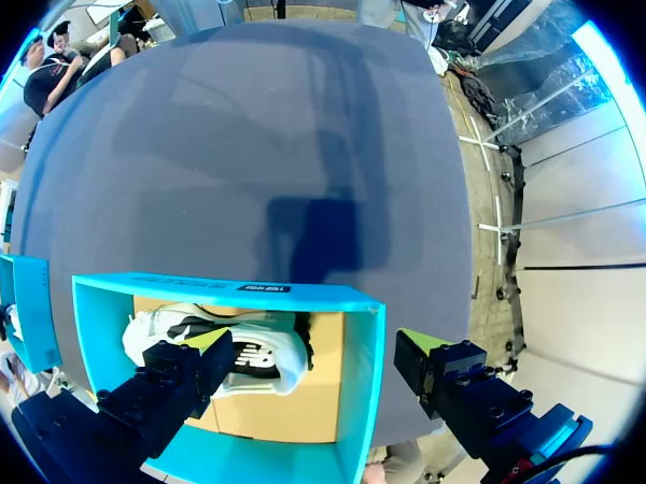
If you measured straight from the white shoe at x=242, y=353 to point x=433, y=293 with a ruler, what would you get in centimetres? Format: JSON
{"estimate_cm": 29.9}
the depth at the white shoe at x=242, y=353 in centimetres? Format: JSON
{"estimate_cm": 24.8}
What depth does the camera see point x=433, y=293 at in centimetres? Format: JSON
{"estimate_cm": 33.5}
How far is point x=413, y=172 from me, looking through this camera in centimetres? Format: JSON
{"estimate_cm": 35.1}
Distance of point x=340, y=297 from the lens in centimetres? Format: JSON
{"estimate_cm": 20.7}
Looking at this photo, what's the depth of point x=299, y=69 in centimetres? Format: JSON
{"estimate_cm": 35.2}
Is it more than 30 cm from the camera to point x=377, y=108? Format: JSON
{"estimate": true}
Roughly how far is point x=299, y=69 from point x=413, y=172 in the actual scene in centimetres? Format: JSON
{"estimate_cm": 29.7}
